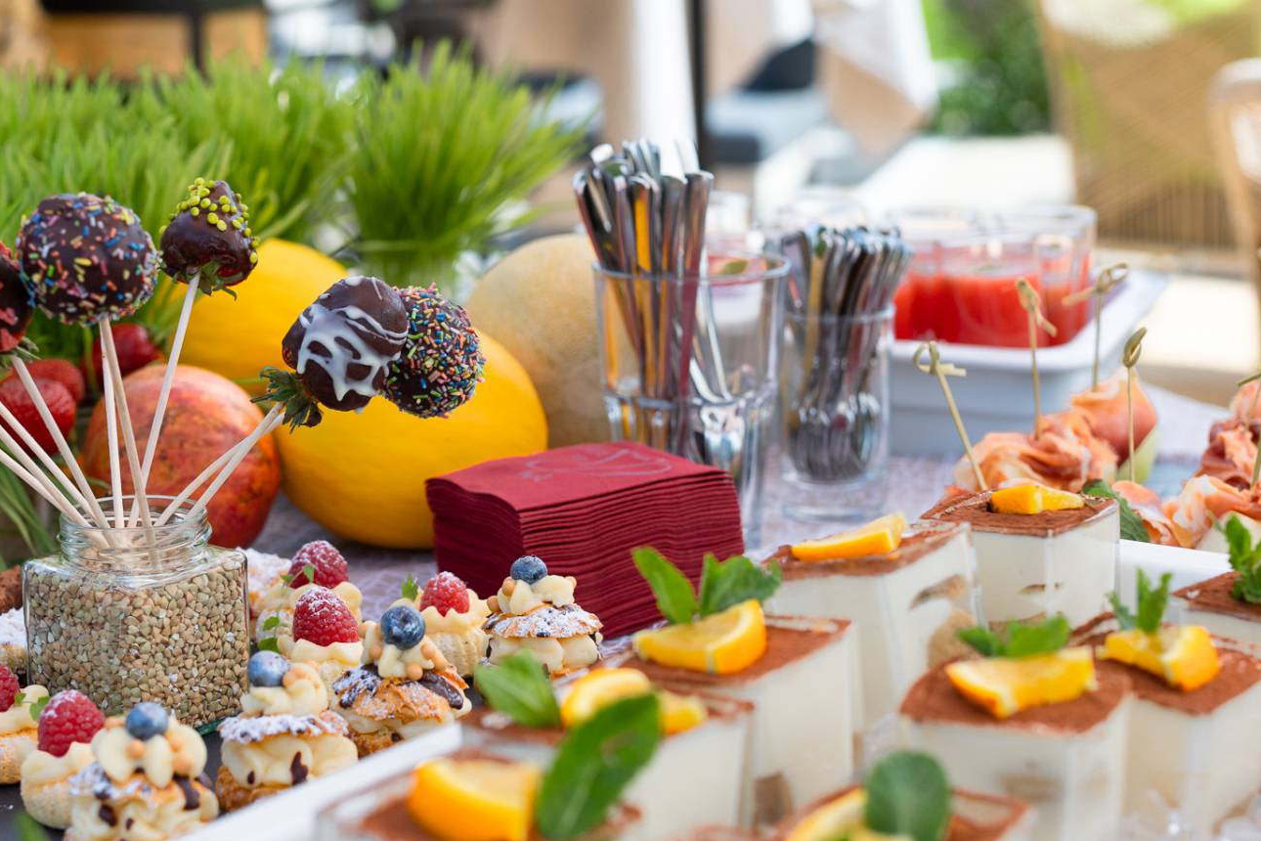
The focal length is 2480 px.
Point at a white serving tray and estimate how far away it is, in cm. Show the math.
Position in the image: (1009, 376)
Endpoints: (892, 429), (1164, 287)
Size in pixels = √((1164 - 892)² + (429 - 287)²) = 307 px
Physical size ≈ 16.8 cm
Depth = focal length · physical size / size in pixels = 2480 · 16.8 / 307 = 135.7 cm
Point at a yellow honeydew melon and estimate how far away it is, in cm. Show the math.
Position in the image: (406, 456)
Endpoints: (293, 504), (540, 397)
Size in pixels = √((540 - 293)² + (504 - 397)²) = 269 px
Physical size ≈ 13.1 cm
Depth = focal length · physical size / size in pixels = 2480 · 13.1 / 269 = 120.8 cm
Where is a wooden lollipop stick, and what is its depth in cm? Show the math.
Position in the image: (168, 376)
Endpoints: (144, 481), (197, 271)
Size in pixels = √((197 - 144)² + (481 - 271)²) = 217 px
Physical size ≈ 8.5 cm
Depth = focal length · physical size / size in pixels = 2480 · 8.5 / 217 = 97.1 cm
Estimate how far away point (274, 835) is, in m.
0.77
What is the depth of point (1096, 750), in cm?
77.0
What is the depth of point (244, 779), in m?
0.89
